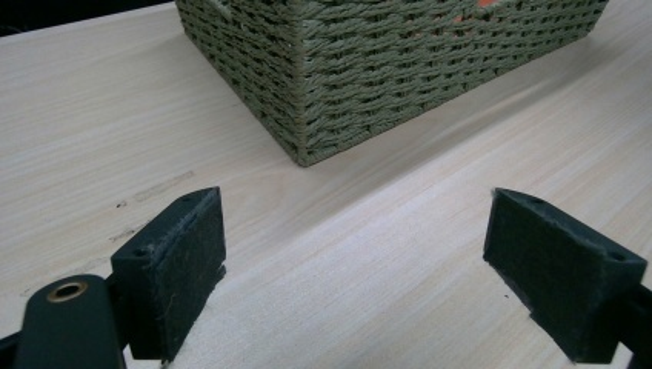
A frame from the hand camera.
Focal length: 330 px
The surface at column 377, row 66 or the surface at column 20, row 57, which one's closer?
The surface at column 377, row 66.
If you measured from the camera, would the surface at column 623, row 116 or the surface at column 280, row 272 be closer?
The surface at column 280, row 272.
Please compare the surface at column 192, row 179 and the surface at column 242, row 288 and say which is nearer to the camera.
The surface at column 242, row 288.
